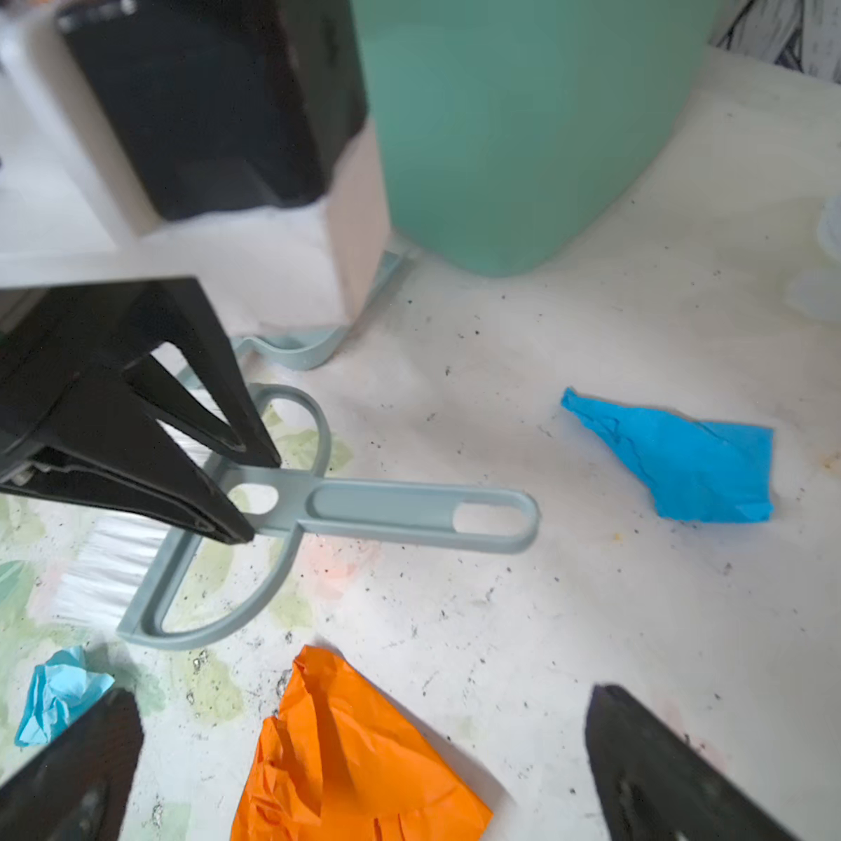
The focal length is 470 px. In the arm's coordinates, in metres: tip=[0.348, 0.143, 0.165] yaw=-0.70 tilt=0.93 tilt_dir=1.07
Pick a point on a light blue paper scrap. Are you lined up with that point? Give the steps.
Light blue paper scrap: at (65, 690)
Where the gripper would land if it went straight down: (438, 693)
Error right in the image ≈ -0.201 m
Error up in the image ≈ 0.003 m
Image right, in the arm's axes = (cos(yaw), sin(yaw)) = (cos(-0.70), sin(-0.70)) = (0.765, -0.644)
Image up, in the arm's axes = (-sin(yaw), cos(yaw)) = (0.644, 0.765)
Move = error right × image right + error up × image up = -0.201 × (0.765, -0.644) + 0.003 × (0.644, 0.765) = (-0.152, 0.132) m
New position = tip + move = (0.348, 0.143) + (-0.152, 0.132) = (0.196, 0.275) m
Length of the move = √((-0.152)² + 0.132²) = 0.201 m
Lined up (within 0.02 m)? 0.201 ≥ 0.02, so no
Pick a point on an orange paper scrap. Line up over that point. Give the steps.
Orange paper scrap: at (350, 778)
Where the gripper would land if it went straight down: (438, 693)
Error right in the image ≈ -0.041 m
Error up in the image ≈ -0.032 m
Image right, in the arm's axes = (cos(yaw), sin(yaw)) = (cos(-0.70), sin(-0.70)) = (0.765, -0.644)
Image up, in the arm's axes = (-sin(yaw), cos(yaw)) = (0.644, 0.765)
Move = error right × image right + error up × image up = -0.041 × (0.765, -0.644) + (-0.032) × (0.644, 0.765) = (-0.052, 0.002) m
New position = tip + move = (0.348, 0.143) + (-0.052, 0.002) = (0.296, 0.145) m
Length of the move = √((-0.052)² + 0.002²) = 0.052 m
Lined up to begin with (within 0.02 m)? 0.052 ≥ 0.02, so no
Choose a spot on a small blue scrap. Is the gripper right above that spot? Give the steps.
Small blue scrap: at (701, 465)
Where the gripper would land if it went straight down: (438, 693)
Error right in the image ≈ 0.136 m
Error up in the image ≈ 0.093 m
Image right, in the arm's axes = (cos(yaw), sin(yaw)) = (cos(-0.70), sin(-0.70)) = (0.765, -0.644)
Image up, in the arm's axes = (-sin(yaw), cos(yaw)) = (0.644, 0.765)
Move = error right × image right + error up × image up = 0.136 × (0.765, -0.644) + 0.093 × (0.644, 0.765) = (0.164, -0.016) m
New position = tip + move = (0.348, 0.143) + (0.164, -0.016) = (0.512, 0.127) m
Length of the move = √(0.164² + (-0.016)²) = 0.165 m
Lined up (within 0.02 m)? 0.165 ≥ 0.02, so no
